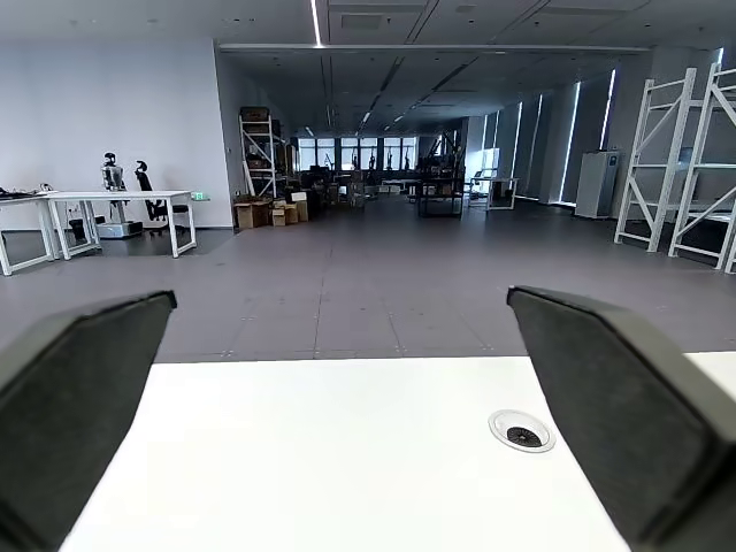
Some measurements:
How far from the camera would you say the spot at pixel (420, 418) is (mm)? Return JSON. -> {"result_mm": 374}
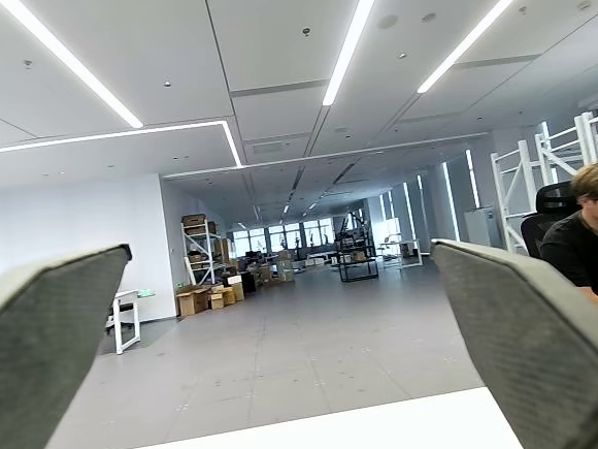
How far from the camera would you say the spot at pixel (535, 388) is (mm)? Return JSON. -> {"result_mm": 54}
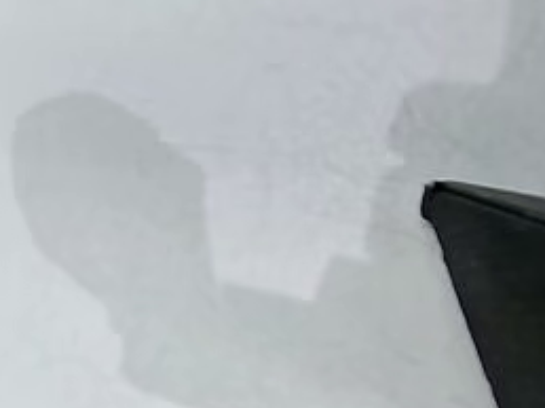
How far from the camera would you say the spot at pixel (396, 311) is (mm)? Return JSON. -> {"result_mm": 125}
